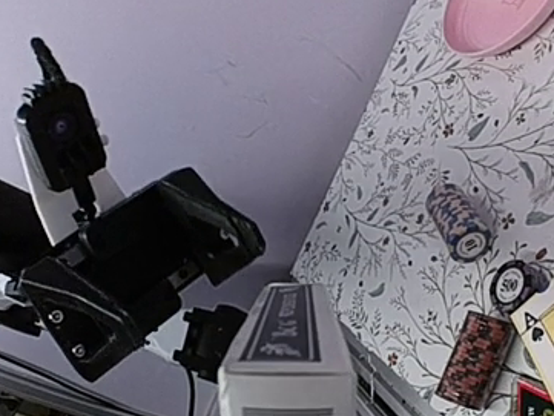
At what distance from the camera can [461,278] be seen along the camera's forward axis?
0.44 metres

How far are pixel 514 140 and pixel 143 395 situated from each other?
2.225ft

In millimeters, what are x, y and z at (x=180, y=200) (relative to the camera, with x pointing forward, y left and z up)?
(269, 50, 4)

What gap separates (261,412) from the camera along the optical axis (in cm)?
6.7

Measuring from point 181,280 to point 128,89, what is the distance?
19.82 inches

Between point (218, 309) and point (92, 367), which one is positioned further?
point (218, 309)

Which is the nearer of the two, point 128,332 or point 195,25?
point 128,332

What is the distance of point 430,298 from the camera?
18.51 inches

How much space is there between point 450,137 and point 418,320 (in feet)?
0.66

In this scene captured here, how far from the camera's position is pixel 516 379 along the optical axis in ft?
1.09

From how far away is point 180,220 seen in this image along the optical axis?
0.934 ft

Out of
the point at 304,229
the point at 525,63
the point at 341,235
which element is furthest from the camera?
the point at 304,229

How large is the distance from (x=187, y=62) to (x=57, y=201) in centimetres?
52.2

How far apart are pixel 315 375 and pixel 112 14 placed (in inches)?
29.10

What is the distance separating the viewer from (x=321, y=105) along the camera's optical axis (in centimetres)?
81.6

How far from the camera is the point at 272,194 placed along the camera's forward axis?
0.82 m

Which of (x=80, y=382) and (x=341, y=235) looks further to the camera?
(x=80, y=382)

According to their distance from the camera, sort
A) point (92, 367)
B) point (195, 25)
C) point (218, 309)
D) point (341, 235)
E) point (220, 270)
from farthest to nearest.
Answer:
1. point (195, 25)
2. point (341, 235)
3. point (218, 309)
4. point (220, 270)
5. point (92, 367)

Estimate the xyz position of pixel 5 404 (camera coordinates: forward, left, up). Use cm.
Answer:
(94.9, 57.7, -40.7)

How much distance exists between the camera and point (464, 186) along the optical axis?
490mm

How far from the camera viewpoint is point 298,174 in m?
0.82

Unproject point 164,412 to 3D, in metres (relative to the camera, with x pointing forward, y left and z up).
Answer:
(0.822, 0.190, -0.342)

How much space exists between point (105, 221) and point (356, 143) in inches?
21.09
